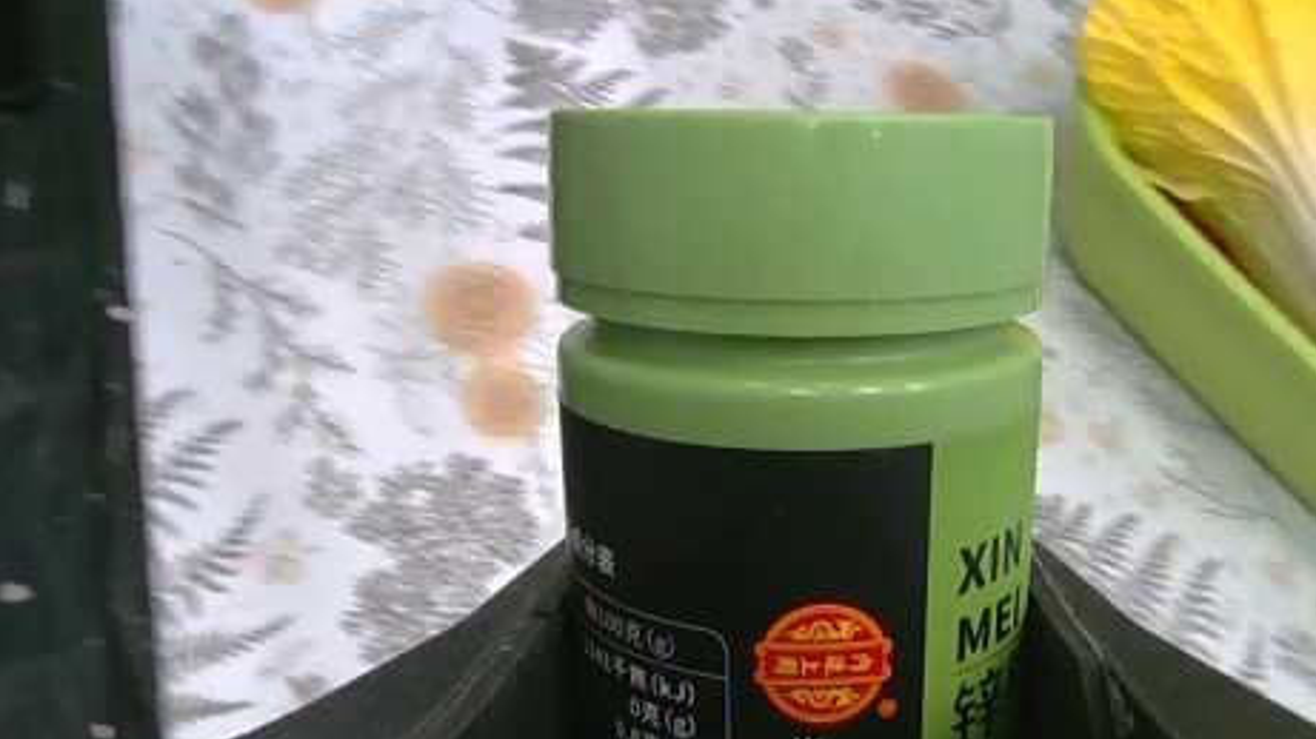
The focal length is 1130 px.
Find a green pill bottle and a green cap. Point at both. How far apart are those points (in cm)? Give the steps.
Green pill bottle: at (803, 372), depth: about 9.3 cm
Green cap: at (720, 223), depth: about 9.0 cm
Offset across the image: about 1.4 cm
Depth offset = 9.3 - 9.0 = 0.3 cm
Total distance = sqrt(offset across the image^2 + depth offset^2) = sqrt(1.4^2 + 0.3^2) = 1.4 cm
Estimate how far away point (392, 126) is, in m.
0.444
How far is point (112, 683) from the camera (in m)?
0.329
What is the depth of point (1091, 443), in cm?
45.9
